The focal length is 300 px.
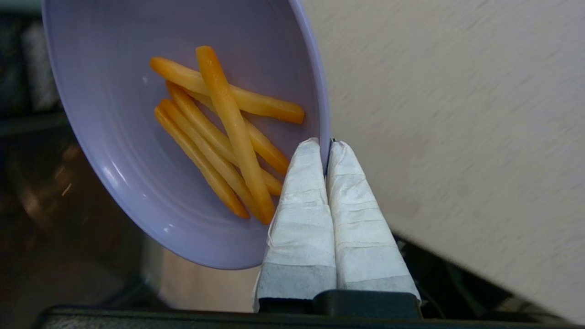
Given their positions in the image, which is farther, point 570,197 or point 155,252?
point 155,252

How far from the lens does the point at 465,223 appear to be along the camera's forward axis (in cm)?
27.8

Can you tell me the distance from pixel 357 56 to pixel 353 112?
52 millimetres

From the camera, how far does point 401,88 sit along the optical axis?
266 millimetres

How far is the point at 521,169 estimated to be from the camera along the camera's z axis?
242 millimetres

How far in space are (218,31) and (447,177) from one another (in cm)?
22.8

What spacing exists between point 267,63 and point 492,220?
9.56 inches

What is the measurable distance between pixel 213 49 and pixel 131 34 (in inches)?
2.35

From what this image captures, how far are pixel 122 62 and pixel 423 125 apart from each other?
0.246 m

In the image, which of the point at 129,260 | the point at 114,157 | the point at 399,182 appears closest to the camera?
the point at 114,157

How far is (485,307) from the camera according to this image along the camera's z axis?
0.975 feet

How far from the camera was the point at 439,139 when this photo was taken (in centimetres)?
26.4

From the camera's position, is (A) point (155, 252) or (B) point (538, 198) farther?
(A) point (155, 252)

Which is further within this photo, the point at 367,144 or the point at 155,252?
the point at 155,252

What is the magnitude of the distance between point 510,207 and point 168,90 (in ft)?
0.953

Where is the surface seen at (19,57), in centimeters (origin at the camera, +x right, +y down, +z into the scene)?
(-25.5, -10.1, 27.4)

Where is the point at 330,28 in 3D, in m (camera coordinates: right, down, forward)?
(0.034, -0.128, 0.275)

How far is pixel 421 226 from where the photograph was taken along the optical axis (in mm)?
298

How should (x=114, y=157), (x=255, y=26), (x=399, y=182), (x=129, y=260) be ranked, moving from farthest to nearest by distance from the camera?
(x=129, y=260) → (x=399, y=182) → (x=114, y=157) → (x=255, y=26)

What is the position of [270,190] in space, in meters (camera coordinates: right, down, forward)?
(-0.014, 0.015, 0.180)

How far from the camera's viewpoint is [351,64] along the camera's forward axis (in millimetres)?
277

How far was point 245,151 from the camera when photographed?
168 mm

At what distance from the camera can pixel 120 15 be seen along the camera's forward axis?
18.6cm
